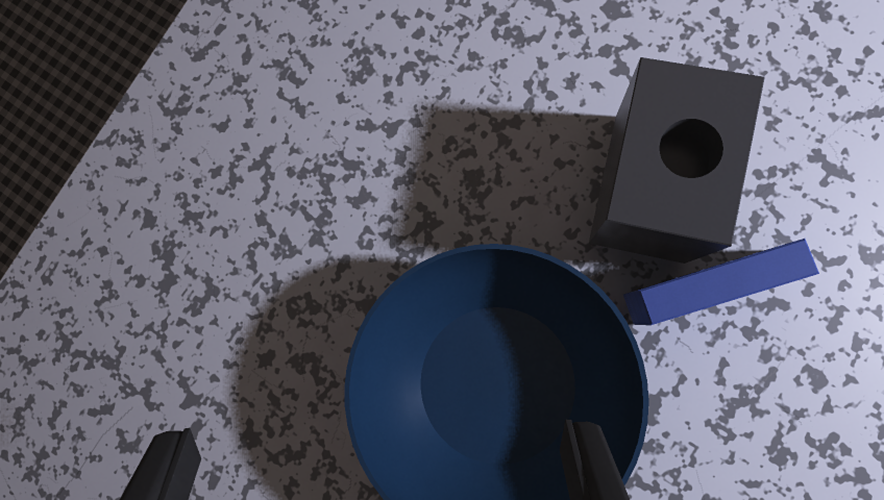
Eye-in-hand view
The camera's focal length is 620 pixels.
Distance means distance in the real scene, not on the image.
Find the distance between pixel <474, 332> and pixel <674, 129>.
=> 0.13 m.
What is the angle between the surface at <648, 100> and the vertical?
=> 90 degrees.
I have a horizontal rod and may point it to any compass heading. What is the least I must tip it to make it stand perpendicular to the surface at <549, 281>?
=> 32 degrees.
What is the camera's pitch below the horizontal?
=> 80 degrees.
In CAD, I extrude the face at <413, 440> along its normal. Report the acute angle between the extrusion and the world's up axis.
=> 47 degrees.
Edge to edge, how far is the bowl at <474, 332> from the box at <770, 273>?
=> 0.01 m.
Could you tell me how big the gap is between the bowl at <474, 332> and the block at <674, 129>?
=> 0.02 m.
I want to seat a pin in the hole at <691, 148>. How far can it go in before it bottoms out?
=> 0.02 m.
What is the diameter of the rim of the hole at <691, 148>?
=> 0.02 m.
